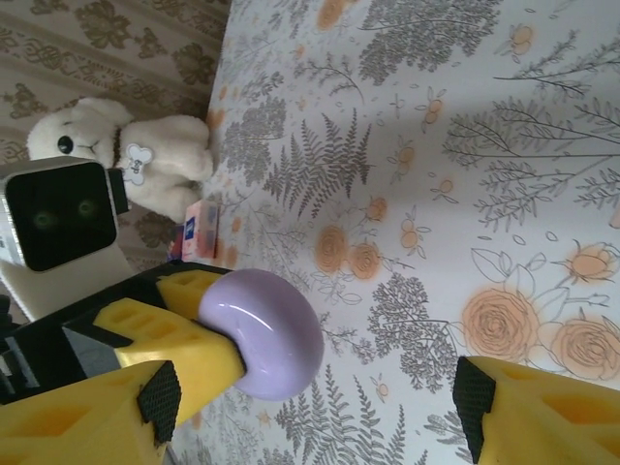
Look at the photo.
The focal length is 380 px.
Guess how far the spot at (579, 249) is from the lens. Maybe 17.8 cm.
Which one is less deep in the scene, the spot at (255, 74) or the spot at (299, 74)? The spot at (299, 74) sits closer.
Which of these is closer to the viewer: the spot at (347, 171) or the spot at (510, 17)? The spot at (510, 17) is nearer the lens.
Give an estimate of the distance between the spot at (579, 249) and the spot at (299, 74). ~31.3 cm
